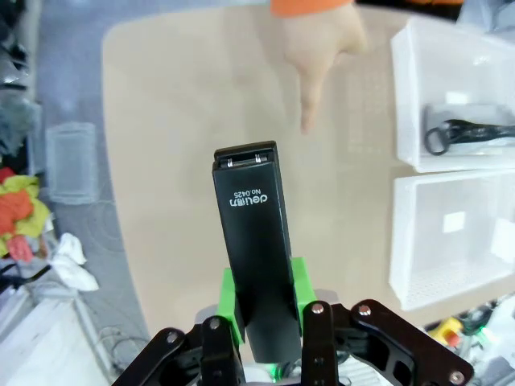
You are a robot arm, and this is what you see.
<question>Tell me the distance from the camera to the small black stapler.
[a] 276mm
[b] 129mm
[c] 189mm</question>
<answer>b</answer>
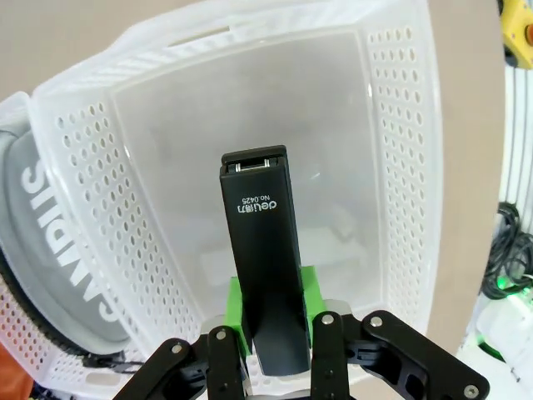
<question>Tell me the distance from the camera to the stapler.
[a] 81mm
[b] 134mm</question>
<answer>b</answer>
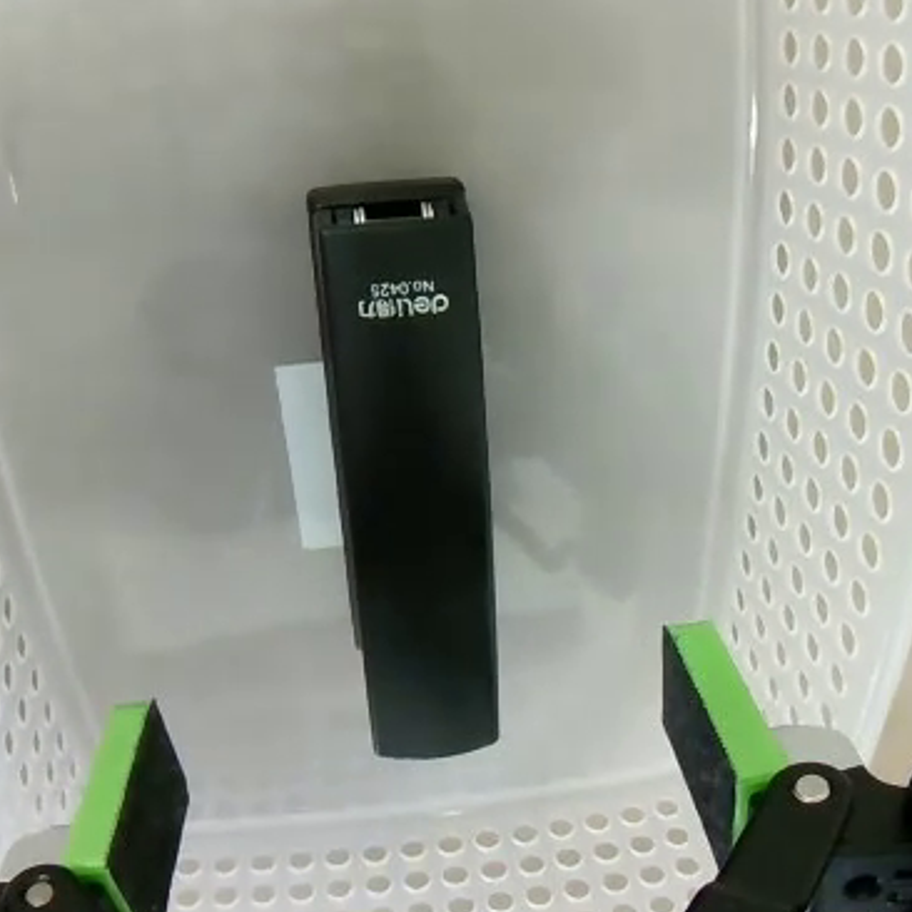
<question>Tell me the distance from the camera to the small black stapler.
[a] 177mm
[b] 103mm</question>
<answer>a</answer>
